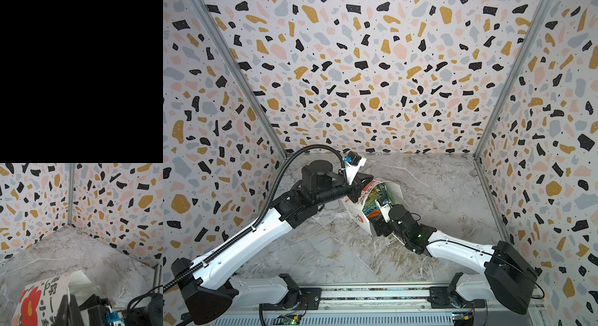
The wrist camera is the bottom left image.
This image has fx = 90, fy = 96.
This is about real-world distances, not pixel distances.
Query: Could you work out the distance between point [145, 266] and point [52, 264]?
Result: 58.7 centimetres
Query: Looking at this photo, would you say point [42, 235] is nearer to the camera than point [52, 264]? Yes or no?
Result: no
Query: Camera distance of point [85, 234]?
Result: 77.7 centimetres
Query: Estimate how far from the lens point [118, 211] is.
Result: 64.9 centimetres
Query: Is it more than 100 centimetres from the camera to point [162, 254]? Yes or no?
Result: no
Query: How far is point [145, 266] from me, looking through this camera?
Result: 62.6 centimetres
